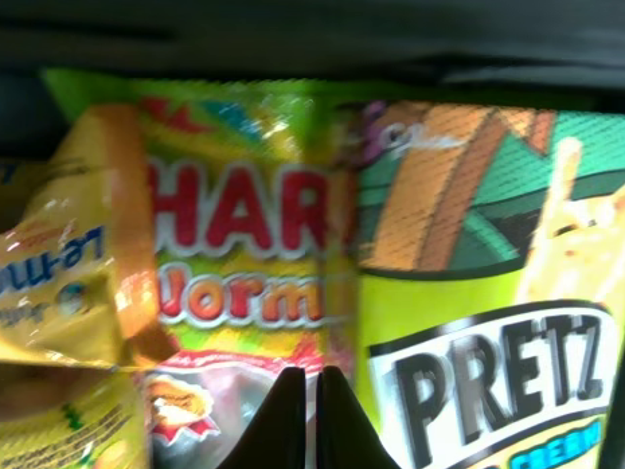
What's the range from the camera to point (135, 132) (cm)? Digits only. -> 9.8
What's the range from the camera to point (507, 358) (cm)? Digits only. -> 9.7
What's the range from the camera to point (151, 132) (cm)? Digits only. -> 10.7
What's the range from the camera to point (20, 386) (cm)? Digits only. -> 9.3
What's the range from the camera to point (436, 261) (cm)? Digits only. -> 8.9
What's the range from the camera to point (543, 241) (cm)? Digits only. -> 9.4
